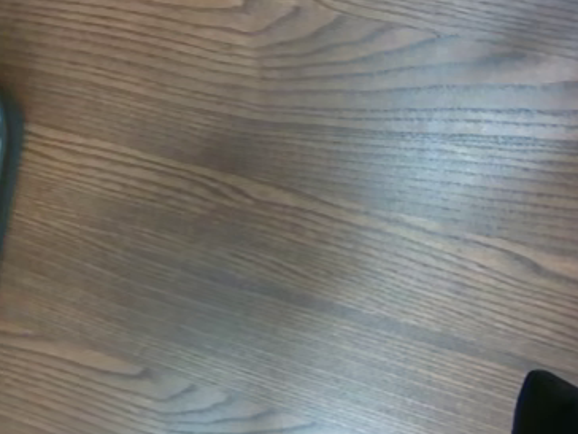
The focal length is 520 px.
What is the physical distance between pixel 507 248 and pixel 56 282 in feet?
1.085

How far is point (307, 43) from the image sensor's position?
35.4cm

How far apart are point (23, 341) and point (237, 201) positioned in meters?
0.214

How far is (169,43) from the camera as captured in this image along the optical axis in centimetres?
36.2

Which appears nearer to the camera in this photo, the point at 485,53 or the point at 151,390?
the point at 485,53

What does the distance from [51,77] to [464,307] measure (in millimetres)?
342

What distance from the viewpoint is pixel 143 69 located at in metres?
0.365

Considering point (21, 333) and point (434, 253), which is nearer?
point (434, 253)

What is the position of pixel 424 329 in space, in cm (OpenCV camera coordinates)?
(9.3, 7.8, 37.0)

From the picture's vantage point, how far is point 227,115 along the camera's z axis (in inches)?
14.34

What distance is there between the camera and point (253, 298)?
1.240 feet

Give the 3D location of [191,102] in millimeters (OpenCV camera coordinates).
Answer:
(-71, -82, 365)

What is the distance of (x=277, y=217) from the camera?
0.369 meters

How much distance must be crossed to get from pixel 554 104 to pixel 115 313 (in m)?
0.340

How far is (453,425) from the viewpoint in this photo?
0.376 meters

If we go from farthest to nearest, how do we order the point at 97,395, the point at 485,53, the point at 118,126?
the point at 97,395, the point at 118,126, the point at 485,53

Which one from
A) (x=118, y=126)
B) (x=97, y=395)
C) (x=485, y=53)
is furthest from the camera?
(x=97, y=395)

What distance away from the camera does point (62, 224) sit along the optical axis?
385 millimetres

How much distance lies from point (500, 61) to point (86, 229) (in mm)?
313

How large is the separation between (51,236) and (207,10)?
0.679ft

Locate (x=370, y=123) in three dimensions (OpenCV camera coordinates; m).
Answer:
(0.054, -0.063, 0.357)

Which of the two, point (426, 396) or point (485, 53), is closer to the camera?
point (485, 53)

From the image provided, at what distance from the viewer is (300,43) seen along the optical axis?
1.163 feet
